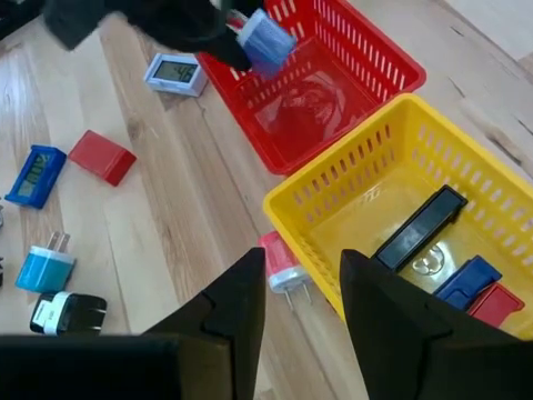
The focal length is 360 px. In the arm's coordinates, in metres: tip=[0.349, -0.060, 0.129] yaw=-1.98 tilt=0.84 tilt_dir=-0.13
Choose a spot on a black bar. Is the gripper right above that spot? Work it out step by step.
Black bar: pixel (439, 211)
Spot straight below the gripper: (351, 320)
Gap right in the picture ~ 0.058 m
Gap up in the picture ~ 0.054 m
Picture right, in the arm's axes = (cos(yaw), sin(yaw)) = (cos(-1.98), sin(-1.98)) = (-0.398, -0.917)
Picture up, in the arm's axes = (-sin(yaw), cos(yaw)) = (0.917, -0.398)
Move = gap right * picture right + gap up * picture up = 0.058 * (-0.398, -0.917) + 0.054 * (0.917, -0.398) = (0.026, -0.075) m
Target = tip + move = (0.349, -0.060) + (0.026, -0.075) = (0.375, -0.135) m
Distance to move = sqrt(0.026**2 + (-0.075)**2) = 0.079 m
Lined up (within 0.02 m)? 0.079 >= 0.02, so no
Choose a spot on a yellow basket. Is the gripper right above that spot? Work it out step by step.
Yellow basket: pixel (348, 199)
Spot straight below the gripper: (351, 320)
Gap right in the picture ~ 0.005 m
Gap up in the picture ~ 0.081 m
Picture right, in the arm's axes = (cos(yaw), sin(yaw)) = (cos(-1.98), sin(-1.98)) = (-0.398, -0.917)
Picture up, in the arm's axes = (-sin(yaw), cos(yaw)) = (0.917, -0.398)
Move = gap right * picture right + gap up * picture up = 0.005 * (-0.398, -0.917) + 0.081 * (0.917, -0.398) = (0.072, -0.037) m
Target = tip + move = (0.349, -0.060) + (0.072, -0.037) = (0.421, -0.097) m
Distance to move = sqrt(0.072**2 + (-0.037)**2) = 0.081 m
Lined up (within 0.02 m)? 0.081 >= 0.02, so no
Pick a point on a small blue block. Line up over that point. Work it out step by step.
Small blue block: pixel (459, 290)
Spot straight below the gripper: (351, 320)
Gap right in the picture ~ 0.060 m
Gap up in the picture ~ 0.009 m
Picture right, in the arm's axes = (cos(yaw), sin(yaw)) = (cos(-1.98), sin(-1.98)) = (-0.398, -0.917)
Picture up, in the arm's axes = (-sin(yaw), cos(yaw)) = (0.917, -0.398)
Move = gap right * picture right + gap up * picture up = 0.060 * (-0.398, -0.917) + 0.009 * (0.917, -0.398) = (-0.016, -0.059) m
Target = tip + move = (0.349, -0.060) + (-0.016, -0.059) = (0.333, -0.119) m
Distance to move = sqrt((-0.016)**2 + (-0.059)**2) = 0.061 m
Lined up before the move (within 0.02 m)? 0.061 >= 0.02, so no
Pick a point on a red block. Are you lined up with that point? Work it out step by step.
Red block: pixel (98, 155)
Spot straight below the gripper: (351, 320)
Gap right in the picture ~ -0.217 m
Gap up in the picture ~ 0.152 m
Picture right, in the arm's axes = (cos(yaw), sin(yaw)) = (cos(-1.98), sin(-1.98)) = (-0.398, -0.917)
Picture up, in the arm's axes = (-sin(yaw), cos(yaw)) = (0.917, -0.398)
Move = gap right * picture right + gap up * picture up = -0.217 * (-0.398, -0.917) + 0.152 * (0.917, -0.398) = (0.226, 0.138) m
Target = tip + move = (0.349, -0.060) + (0.226, 0.138) = (0.575, 0.078) m
Distance to move = sqrt(0.226**2 + 0.138**2) = 0.265 m
Lined up (within 0.02 m)? 0.265 >= 0.02, so no
